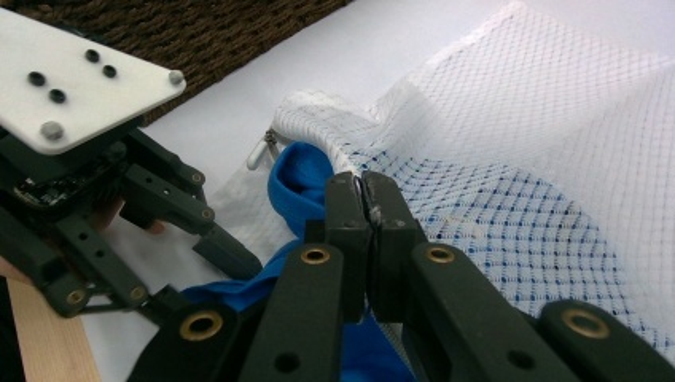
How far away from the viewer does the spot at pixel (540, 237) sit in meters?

roughly 0.190 m

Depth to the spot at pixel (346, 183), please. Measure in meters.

roughly 0.108 m

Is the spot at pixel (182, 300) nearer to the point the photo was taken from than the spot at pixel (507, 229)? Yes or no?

yes

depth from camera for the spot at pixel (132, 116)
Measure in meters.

roughly 0.126 m

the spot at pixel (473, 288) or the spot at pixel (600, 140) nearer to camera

the spot at pixel (473, 288)

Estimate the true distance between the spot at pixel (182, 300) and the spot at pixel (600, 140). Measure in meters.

roughly 0.265 m

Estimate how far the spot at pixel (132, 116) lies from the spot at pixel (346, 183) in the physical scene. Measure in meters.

roughly 0.084 m

